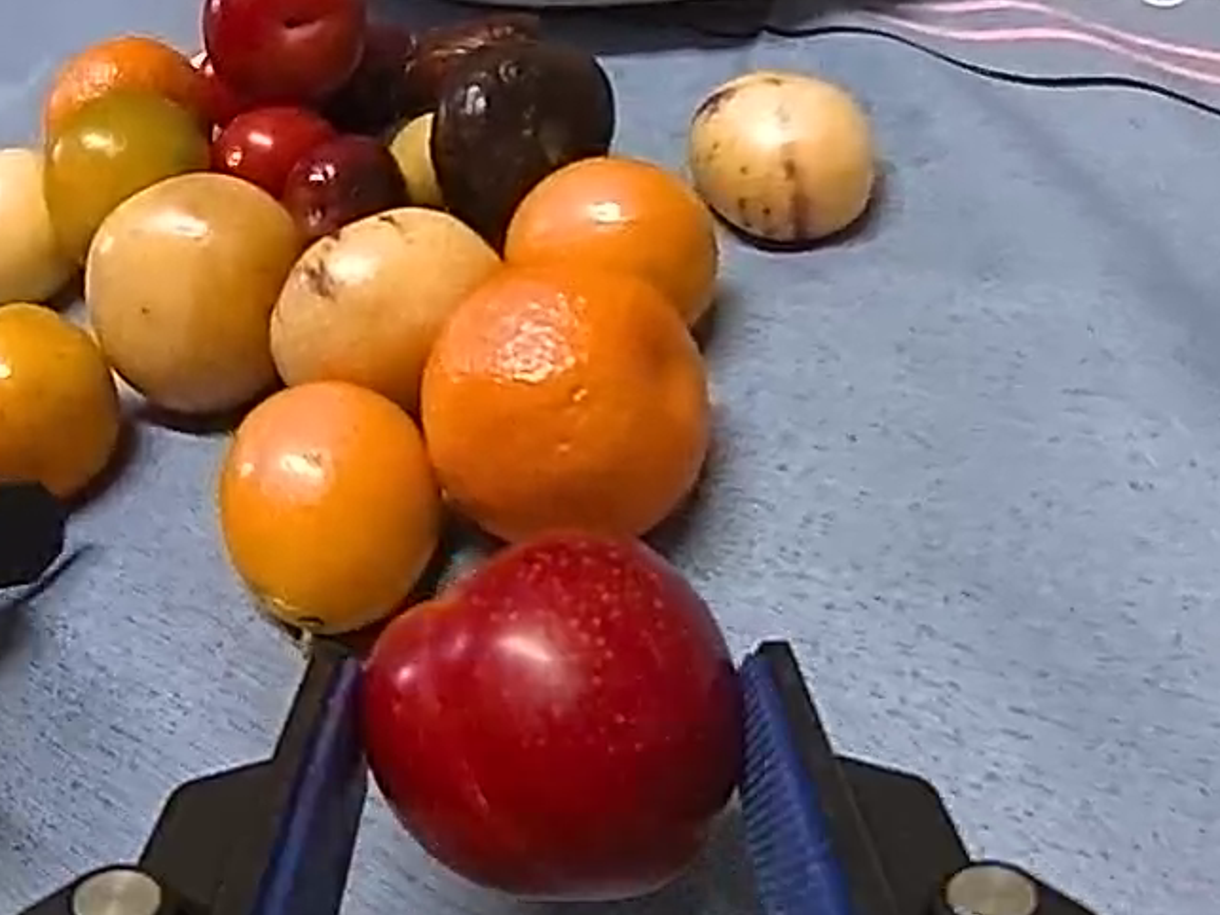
<question>Does the red plum span less than 0.09 m in width? Yes or no?</question>
<answer>Yes.</answer>
<question>To head to the red plum, should the pale speckled fruit at pixel (780, 156) move down or up in the image?</question>
<answer>Down.</answer>
<question>The pale speckled fruit at pixel (780, 156) is staying where it is; to get the red plum there, must it go farther from the camera or closer to it?</question>
<answer>Farther.</answer>
<question>With respect to the red plum, is the pale speckled fruit at pixel (780, 156) on the right or the left as seen in the photo?</question>
<answer>Right.</answer>
<question>Hey, can you tell me if the pale speckled fruit at pixel (780, 156) is narrower than 0.017 m? Yes or no?</question>
<answer>No.</answer>
